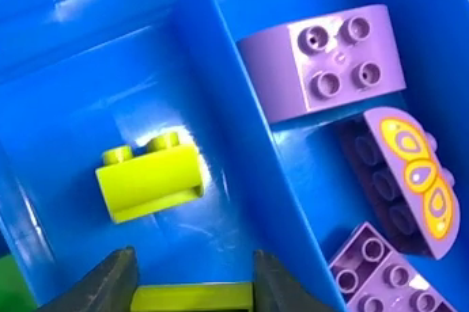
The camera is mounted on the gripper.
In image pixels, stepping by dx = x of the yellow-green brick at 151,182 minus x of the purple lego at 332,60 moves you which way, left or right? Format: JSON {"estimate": "left"}
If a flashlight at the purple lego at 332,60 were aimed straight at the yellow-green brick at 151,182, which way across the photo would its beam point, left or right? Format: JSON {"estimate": "left"}
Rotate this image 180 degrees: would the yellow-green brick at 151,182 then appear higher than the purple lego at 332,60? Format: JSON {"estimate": "yes"}
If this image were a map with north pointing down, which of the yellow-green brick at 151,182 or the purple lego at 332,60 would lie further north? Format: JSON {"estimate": "the yellow-green brick"}
